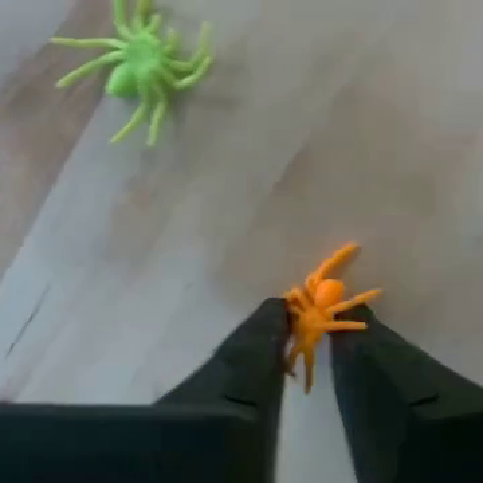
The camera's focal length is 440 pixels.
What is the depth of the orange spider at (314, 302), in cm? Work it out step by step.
Real size ≈ 1.4 cm
Edge pixels: (296, 287), (346, 330)
Size in pixels = sqrt((346 - 296)^2 + (330 - 287)^2) = 66 px
Distance = focal length * real size / size in pixels = 440 * 1.4 / 66 = 9.3 cm
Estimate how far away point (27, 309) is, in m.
0.097
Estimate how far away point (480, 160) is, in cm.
7.9
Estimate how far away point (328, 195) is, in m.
0.080
